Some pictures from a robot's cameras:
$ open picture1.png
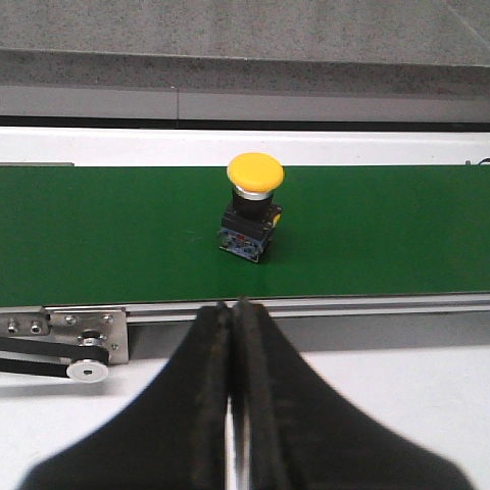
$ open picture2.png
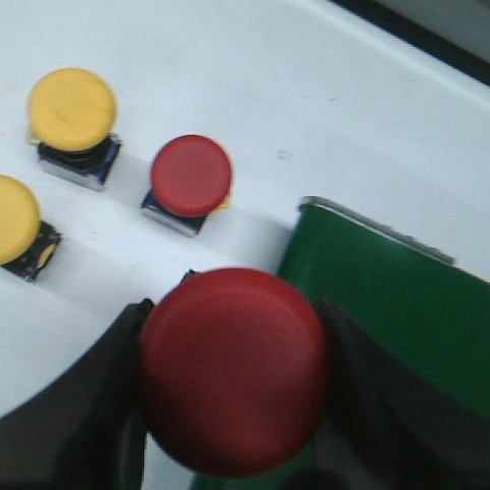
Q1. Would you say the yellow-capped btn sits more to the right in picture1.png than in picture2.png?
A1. yes

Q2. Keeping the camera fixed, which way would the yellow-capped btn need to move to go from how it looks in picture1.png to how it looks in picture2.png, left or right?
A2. left

